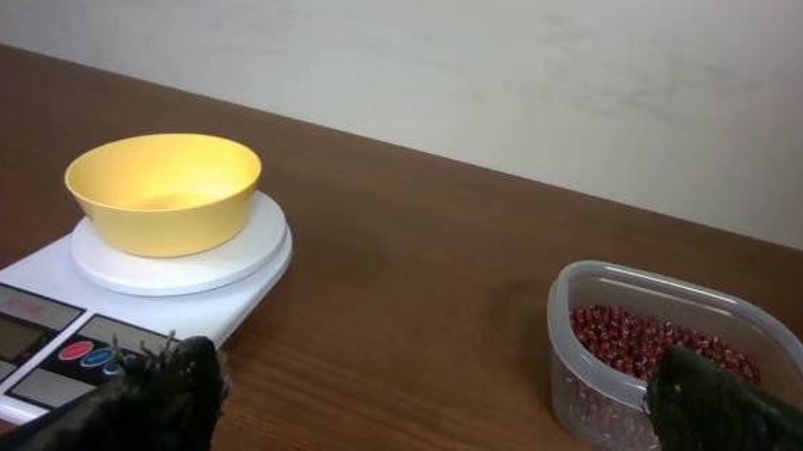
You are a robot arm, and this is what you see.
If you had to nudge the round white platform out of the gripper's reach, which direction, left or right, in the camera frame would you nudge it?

left

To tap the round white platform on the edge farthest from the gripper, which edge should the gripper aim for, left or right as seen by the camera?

left

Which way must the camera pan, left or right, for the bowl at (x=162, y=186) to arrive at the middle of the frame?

left

